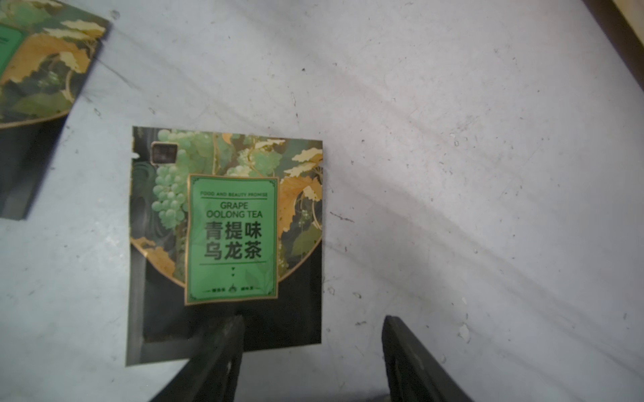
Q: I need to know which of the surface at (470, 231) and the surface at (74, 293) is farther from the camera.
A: I think the surface at (470, 231).
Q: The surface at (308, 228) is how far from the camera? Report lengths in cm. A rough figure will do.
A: Somewhere near 11 cm.
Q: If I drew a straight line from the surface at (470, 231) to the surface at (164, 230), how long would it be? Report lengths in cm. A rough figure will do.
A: Roughly 16 cm in a straight line.
